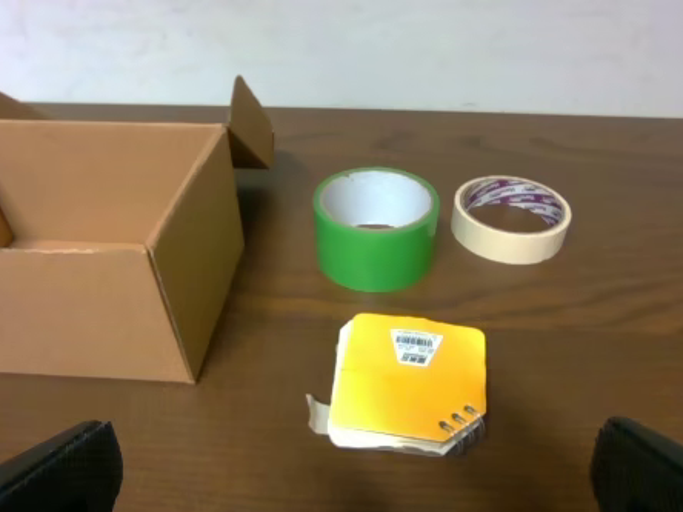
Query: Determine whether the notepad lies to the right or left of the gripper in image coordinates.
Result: right
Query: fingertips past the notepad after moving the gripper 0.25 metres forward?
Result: yep
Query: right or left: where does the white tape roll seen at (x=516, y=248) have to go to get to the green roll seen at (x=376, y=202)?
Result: left
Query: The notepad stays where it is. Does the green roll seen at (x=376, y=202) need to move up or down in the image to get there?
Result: down
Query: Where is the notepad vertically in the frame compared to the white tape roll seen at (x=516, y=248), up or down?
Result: down
